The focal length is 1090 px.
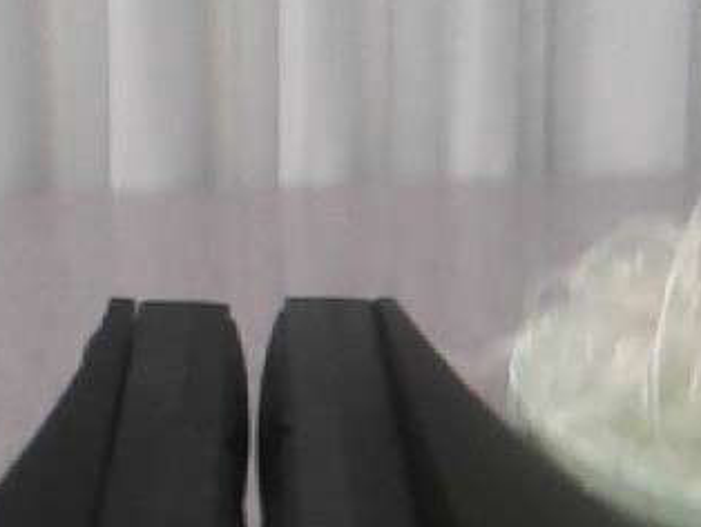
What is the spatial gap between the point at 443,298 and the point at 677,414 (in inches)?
7.87

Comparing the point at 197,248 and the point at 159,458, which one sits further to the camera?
the point at 197,248

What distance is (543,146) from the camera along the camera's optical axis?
2.839 ft

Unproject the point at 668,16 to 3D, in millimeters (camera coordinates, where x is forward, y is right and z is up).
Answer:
(812, 233, 181)

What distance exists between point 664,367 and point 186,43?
1.624 feet

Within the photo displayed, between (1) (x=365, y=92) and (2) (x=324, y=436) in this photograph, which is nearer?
(2) (x=324, y=436)

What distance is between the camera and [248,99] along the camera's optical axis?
2.664 ft

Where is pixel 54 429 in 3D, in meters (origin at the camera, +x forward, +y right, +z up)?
(0.090, -0.024, -0.014)

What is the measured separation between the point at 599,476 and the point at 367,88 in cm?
48.6

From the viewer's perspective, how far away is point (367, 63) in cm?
81.0

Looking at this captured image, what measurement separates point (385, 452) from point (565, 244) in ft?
1.94

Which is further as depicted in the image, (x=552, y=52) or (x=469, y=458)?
(x=552, y=52)

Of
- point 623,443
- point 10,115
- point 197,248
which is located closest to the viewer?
point 623,443

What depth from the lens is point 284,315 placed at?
11.7 cm

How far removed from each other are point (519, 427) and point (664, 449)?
6.3cm

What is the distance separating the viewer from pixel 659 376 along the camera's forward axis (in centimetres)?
39.7

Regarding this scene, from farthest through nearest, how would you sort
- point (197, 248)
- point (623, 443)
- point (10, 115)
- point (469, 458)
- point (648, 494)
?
point (10, 115)
point (197, 248)
point (623, 443)
point (648, 494)
point (469, 458)

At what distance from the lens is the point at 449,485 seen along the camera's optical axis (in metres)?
0.08

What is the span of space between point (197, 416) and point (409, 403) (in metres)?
0.02

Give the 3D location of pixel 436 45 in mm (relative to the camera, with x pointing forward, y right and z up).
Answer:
(813, 65, 162)

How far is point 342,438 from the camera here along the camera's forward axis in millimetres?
97

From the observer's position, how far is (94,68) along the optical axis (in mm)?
788

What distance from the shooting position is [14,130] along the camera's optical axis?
0.80 metres
